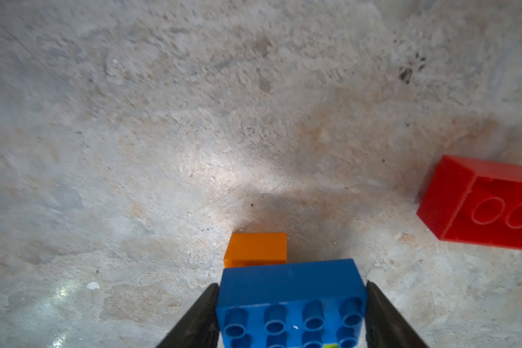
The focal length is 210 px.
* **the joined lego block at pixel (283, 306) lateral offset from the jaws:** Left: 0.2 centimeters
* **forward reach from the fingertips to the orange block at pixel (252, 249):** 1.8 centimeters
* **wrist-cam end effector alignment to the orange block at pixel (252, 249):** Left: 1.9 centimeters / up: 0.6 centimeters
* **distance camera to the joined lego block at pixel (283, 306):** 8.0 centimeters
